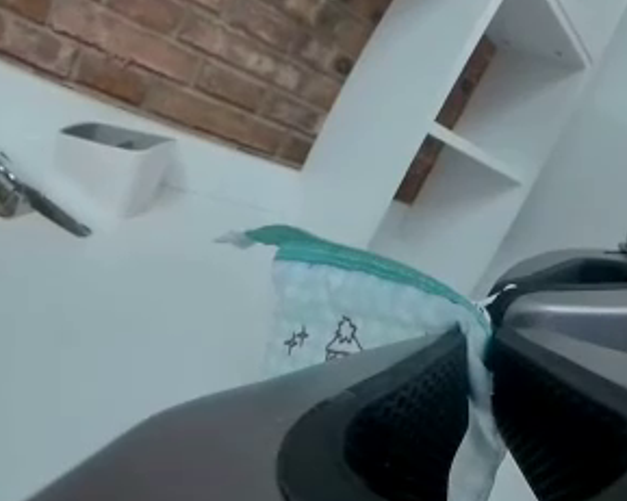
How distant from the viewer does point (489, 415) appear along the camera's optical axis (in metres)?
0.106

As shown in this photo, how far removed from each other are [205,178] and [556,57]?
630mm

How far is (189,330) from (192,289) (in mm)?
57

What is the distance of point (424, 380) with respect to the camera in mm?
89

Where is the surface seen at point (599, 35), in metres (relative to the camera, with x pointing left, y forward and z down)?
(-0.465, 0.334, -0.371)

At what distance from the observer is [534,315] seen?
10.1cm

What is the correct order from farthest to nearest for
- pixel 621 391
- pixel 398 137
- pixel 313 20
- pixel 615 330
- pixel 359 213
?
1. pixel 313 20
2. pixel 359 213
3. pixel 398 137
4. pixel 615 330
5. pixel 621 391

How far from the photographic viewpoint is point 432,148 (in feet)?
2.170

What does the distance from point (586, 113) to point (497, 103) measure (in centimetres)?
25.2

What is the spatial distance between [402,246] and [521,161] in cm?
31.8

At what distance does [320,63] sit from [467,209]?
392 mm

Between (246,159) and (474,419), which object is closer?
(474,419)

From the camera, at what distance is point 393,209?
2.328 feet

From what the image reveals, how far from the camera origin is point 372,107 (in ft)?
1.400

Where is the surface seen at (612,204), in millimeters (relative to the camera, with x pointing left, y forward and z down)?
(-590, 474, -66)

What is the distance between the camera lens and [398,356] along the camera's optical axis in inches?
3.82

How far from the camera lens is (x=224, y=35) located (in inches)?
19.35

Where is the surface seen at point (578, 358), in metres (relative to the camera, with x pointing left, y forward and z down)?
(-0.067, 0.070, 0.035)

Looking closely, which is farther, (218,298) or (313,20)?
(313,20)

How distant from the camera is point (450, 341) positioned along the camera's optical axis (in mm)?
101

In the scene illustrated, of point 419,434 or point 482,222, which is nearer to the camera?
point 419,434

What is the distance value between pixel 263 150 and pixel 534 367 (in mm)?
615

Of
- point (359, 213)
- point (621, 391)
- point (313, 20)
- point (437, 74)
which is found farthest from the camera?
point (313, 20)
